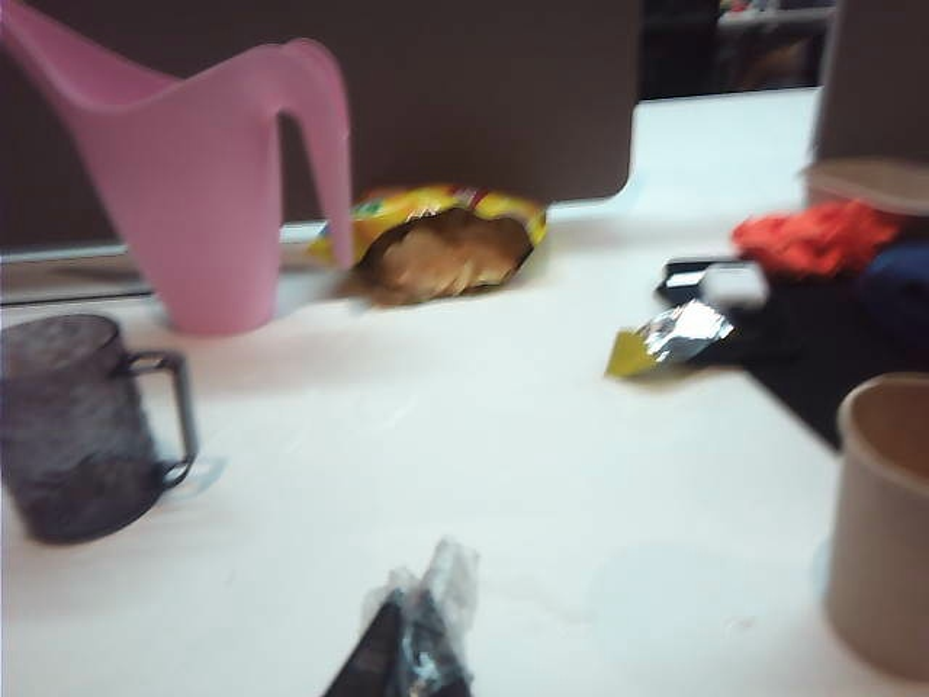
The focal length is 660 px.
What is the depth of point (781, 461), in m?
0.36
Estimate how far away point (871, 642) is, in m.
0.25
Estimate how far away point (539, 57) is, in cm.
64.5
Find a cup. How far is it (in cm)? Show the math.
Position in the image: (80, 427)
Edge pixels: (79, 312), (110, 533)
Size in pixels = √((110 − 79)² + (533 − 312)²) = 223 px
True size ≈ 11.9 cm
Distance from the camera = focal length × true size / size in pixels = 660 × 11.9 / 223 = 35.2 cm
